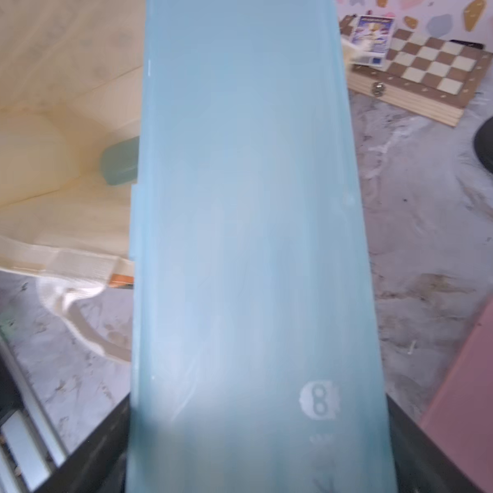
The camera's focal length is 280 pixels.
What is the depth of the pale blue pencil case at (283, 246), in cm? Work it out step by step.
Actual span ~ 7.1 cm
Edges: (132, 246), (367, 246)
Span in pixels = 367 - 132 = 235 px
Depth = focal length * actual span / span in pixels = 280 * 7.1 / 235 = 8.5 cm
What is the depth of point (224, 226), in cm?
8.5
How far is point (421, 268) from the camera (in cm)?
31.9
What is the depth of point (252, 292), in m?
0.08
